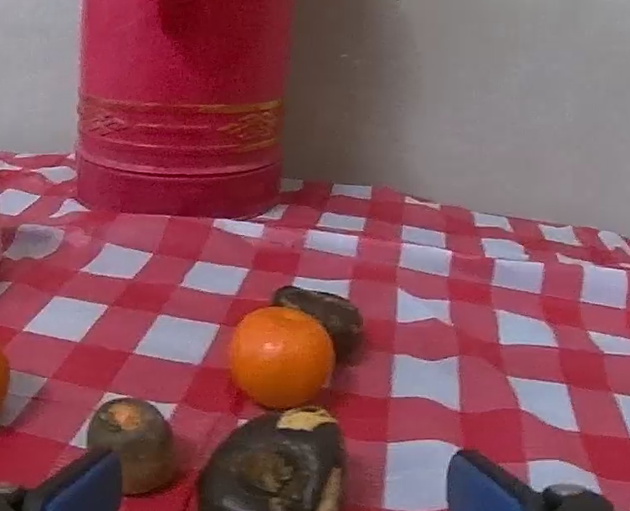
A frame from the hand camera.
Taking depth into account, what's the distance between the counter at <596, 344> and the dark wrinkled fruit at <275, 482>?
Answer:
Somewhere around 8.5 inches.
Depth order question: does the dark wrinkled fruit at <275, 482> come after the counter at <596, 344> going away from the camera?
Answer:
nope
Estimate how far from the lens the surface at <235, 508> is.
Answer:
Somewhere near 6.5 inches.
